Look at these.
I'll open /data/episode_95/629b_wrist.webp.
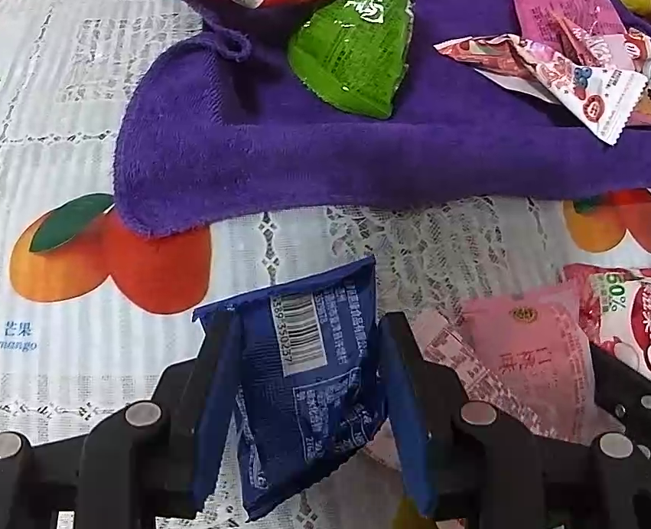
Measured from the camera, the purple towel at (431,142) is 172 millimeters away.
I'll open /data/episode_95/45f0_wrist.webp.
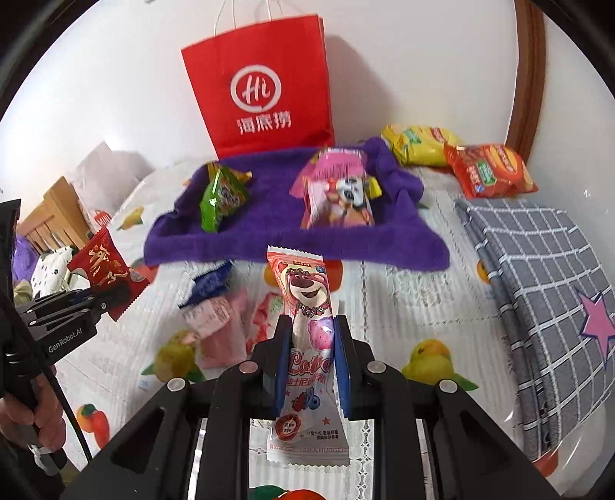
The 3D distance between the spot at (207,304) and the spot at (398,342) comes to 174 millimeters.
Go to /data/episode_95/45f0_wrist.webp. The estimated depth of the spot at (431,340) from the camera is 187 millimeters.
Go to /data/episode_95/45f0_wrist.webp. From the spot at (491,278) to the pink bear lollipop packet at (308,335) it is 226 millimeters.
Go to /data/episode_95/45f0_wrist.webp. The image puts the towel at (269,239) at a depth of 243 millimeters.
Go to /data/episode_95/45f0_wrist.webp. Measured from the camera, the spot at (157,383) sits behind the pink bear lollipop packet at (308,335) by 74 millimeters.
